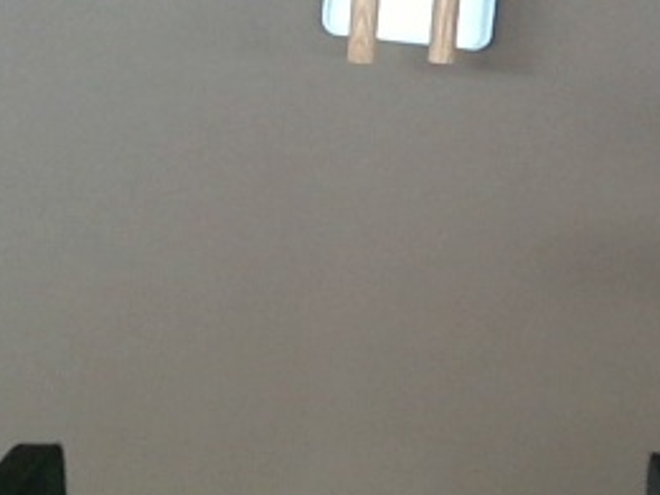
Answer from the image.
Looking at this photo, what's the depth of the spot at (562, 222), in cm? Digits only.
62
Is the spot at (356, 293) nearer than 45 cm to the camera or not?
no
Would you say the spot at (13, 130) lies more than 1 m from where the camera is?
no
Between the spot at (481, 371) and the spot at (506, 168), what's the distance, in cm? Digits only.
14
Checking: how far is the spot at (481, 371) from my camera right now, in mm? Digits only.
662
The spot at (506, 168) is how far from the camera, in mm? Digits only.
621
